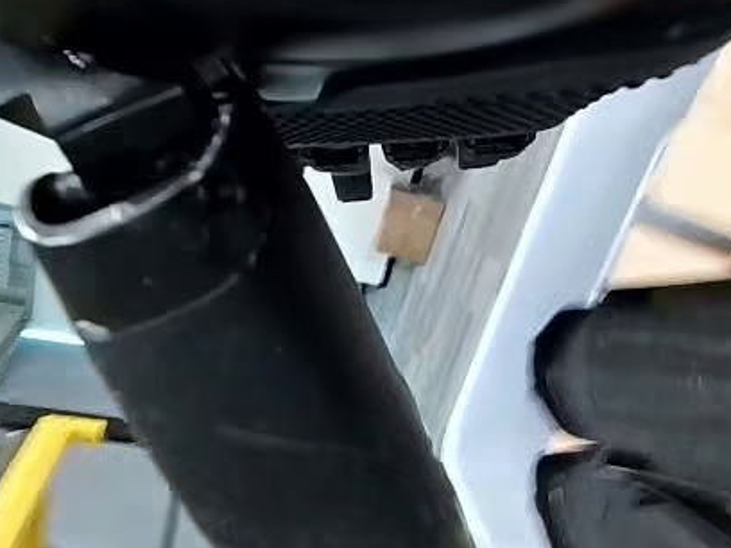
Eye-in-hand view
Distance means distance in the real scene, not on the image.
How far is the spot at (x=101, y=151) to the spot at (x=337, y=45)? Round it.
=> About 0.03 m
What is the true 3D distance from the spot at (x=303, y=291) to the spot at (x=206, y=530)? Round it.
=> About 0.04 m
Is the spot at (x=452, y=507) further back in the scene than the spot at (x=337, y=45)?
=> Yep
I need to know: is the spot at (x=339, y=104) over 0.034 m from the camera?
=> Yep
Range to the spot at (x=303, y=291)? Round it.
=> About 0.06 m
